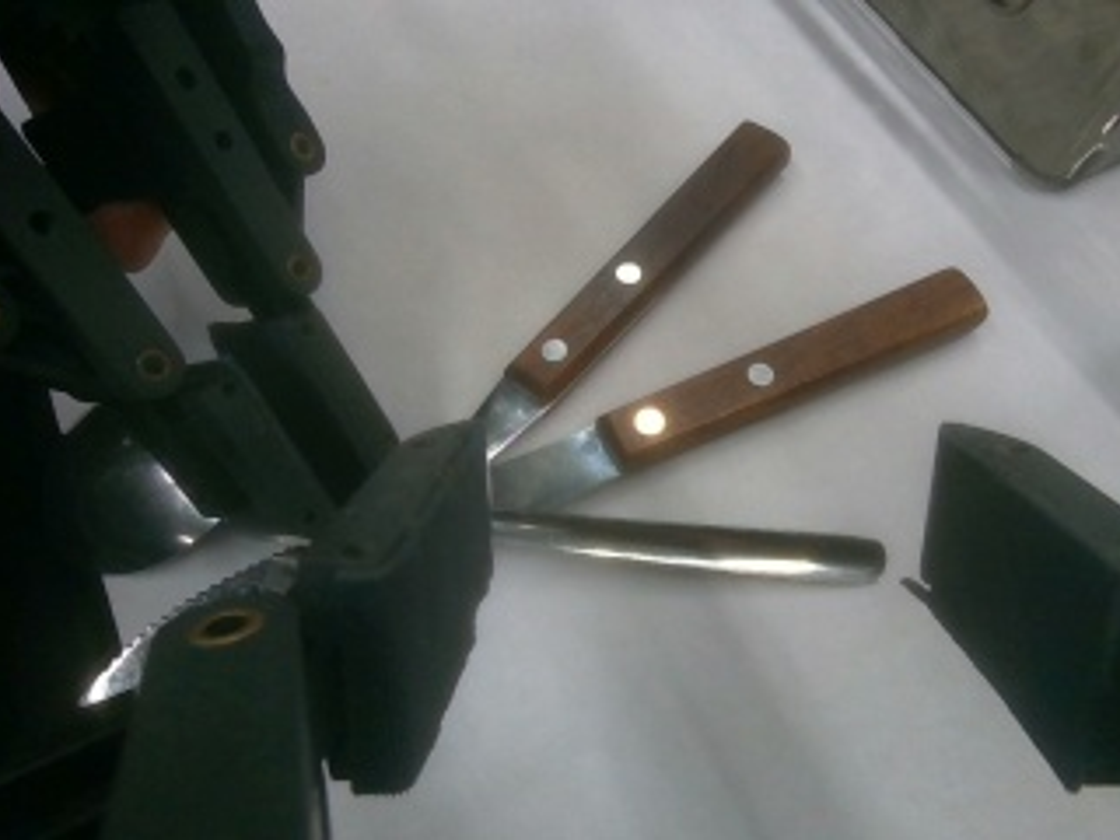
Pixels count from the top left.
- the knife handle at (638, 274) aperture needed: 1.4 cm.
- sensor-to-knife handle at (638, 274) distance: 17.9 cm.
